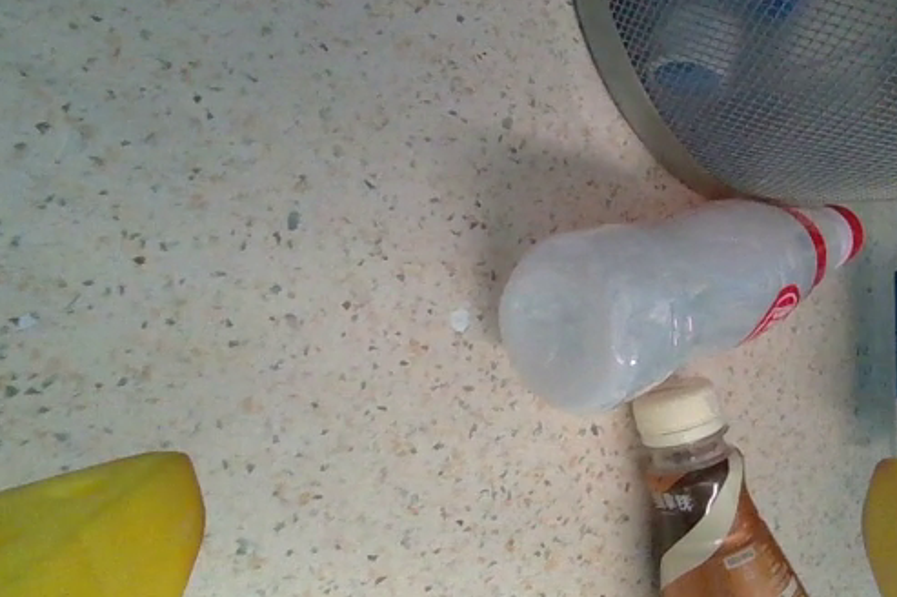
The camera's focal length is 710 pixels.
To move the red label located at [785, 301] farther from the frame's centre, would a right or left pan of the camera help? Left.
After a quarter turn to the left, which edge would the red label located at [785, 301] be closer to, the bottom or top? Top.
